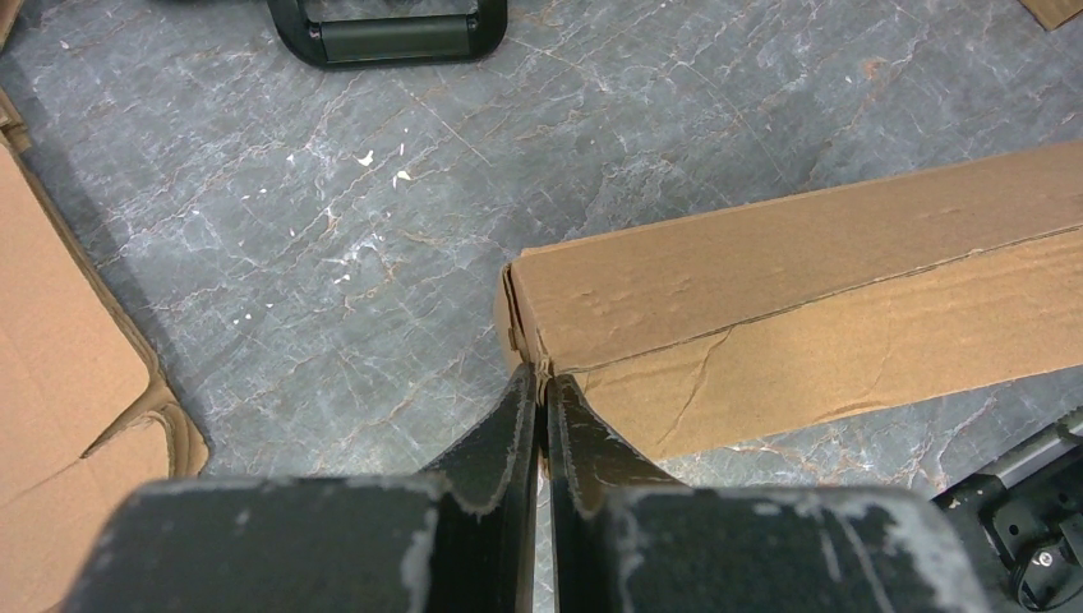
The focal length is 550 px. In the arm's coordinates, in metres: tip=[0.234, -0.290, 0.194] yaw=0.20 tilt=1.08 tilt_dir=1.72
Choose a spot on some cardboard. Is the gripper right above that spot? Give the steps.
Cardboard: pixel (757, 319)
Where the gripper would land: (522, 398)
Error right in the image ≈ 0.054 m
Error up in the image ≈ 0.013 m
Image right, in the arm's axes = (cos(yaw), sin(yaw)) = (cos(0.20), sin(0.20)) = (0.980, 0.199)
Image up, in the arm's axes = (-sin(yaw), cos(yaw)) = (-0.199, 0.980)
Move = error right × image right + error up × image up = 0.054 × (0.980, 0.199) + 0.013 × (-0.199, 0.980) = (0.050, 0.023) m
Goal = tip + move = (0.234, -0.290) + (0.050, 0.023) = (0.284, -0.267) m
Length of the move = √(0.050² + 0.023²) = 0.055 m
Lined up (within 0.02 m)? 0.055 ≥ 0.02, so no
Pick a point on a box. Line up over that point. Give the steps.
Box: pixel (100, 434)
Where the gripper would land: (522, 398)
Error right in the image ≈ -0.225 m
Error up in the image ≈ -0.018 m
Image right, in the arm's axes = (cos(yaw), sin(yaw)) = (cos(0.20), sin(0.20)) = (0.980, 0.199)
Image up, in the arm's axes = (-sin(yaw), cos(yaw)) = (-0.199, 0.980)
Move = error right × image right + error up × image up = -0.225 × (0.980, 0.199) + (-0.018) × (-0.199, 0.980) = (-0.217, -0.062) m
Goal = tip + move = (0.234, -0.290) + (-0.217, -0.062) = (0.017, -0.352) m
Length of the move = √((-0.217)² + (-0.062)²) = 0.226 m
Lined up before the move (within 0.02 m)? 0.226 ≥ 0.02, so no
